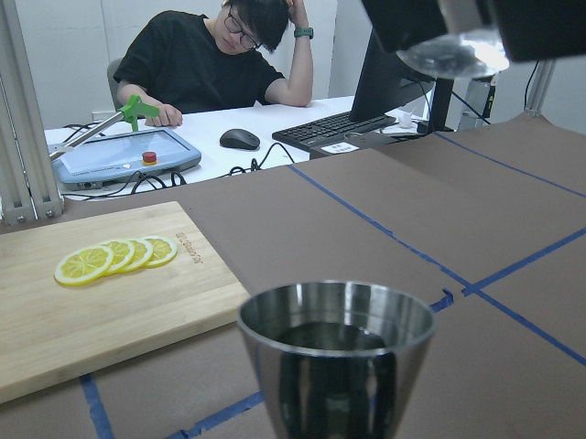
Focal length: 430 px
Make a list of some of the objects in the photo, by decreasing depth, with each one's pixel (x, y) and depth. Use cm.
- gray chair: [112, 68], 148.1 cm
- green wristwatch: [298, 32], 142.6 cm
- black eyeglasses: [233, 26], 135.3 cm
- black keyboard: [330, 130], 123.4 cm
- black computer mouse: [236, 138], 110.0 cm
- black computer monitor: [385, 84], 93.8 cm
- lemon slice: [165, 249], 47.9 cm
- lemon slice: [144, 250], 46.7 cm
- lemon slice: [124, 250], 46.1 cm
- lemon slice: [84, 265], 43.8 cm
- wooden cutting board: [51, 333], 36.6 cm
- silver metal cup: [331, 359], 9.4 cm

